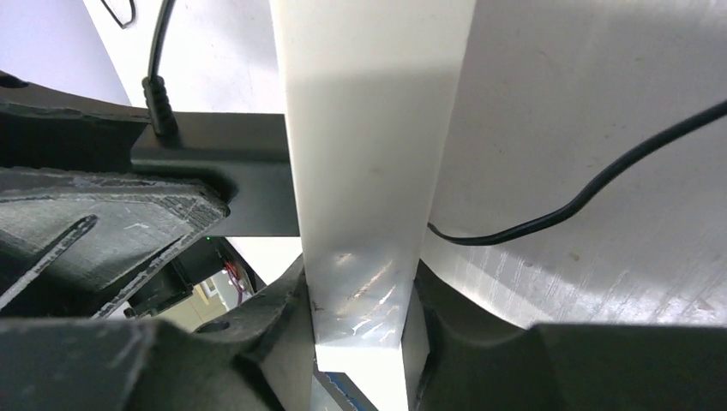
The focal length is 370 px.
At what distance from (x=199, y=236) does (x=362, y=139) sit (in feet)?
0.25

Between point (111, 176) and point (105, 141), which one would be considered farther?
point (105, 141)

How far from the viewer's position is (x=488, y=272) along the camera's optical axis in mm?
137

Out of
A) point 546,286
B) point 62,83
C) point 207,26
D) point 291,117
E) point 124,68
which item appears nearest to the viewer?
point 291,117

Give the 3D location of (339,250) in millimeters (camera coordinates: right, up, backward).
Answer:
(-6, -10, -86)

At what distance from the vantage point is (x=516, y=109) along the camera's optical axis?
0.10 m

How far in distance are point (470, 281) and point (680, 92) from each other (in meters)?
0.09

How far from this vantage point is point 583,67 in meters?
0.08

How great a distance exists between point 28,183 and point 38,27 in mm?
636

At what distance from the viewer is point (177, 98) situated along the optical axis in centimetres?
36.4

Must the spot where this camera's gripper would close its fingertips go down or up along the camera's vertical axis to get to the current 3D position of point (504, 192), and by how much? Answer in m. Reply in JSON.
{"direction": "up", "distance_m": 0.023}

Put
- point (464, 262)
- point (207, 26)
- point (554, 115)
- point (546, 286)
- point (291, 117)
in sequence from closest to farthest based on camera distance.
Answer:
point (291, 117), point (554, 115), point (546, 286), point (464, 262), point (207, 26)

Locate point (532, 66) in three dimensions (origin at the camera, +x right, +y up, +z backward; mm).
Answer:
(41, 35, -90)

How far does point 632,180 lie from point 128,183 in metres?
0.13

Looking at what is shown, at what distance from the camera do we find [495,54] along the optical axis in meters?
0.10

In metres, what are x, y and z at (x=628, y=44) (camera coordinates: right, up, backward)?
(0.053, 0.033, -0.074)

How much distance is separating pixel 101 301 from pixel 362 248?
0.10 meters

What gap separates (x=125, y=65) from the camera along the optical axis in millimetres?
504

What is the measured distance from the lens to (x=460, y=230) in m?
0.14

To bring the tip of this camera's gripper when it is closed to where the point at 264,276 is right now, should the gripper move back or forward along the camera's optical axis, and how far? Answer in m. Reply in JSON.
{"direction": "forward", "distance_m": 0.286}

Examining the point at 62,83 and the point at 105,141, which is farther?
the point at 62,83

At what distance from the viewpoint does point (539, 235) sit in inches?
4.39

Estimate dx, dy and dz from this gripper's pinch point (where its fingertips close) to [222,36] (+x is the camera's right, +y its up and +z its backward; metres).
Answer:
(-0.083, 0.120, -0.069)

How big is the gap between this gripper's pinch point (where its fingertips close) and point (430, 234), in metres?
0.03

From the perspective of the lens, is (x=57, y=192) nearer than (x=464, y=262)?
Yes

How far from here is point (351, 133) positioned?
0.07 m

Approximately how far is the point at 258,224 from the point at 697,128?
11.5cm
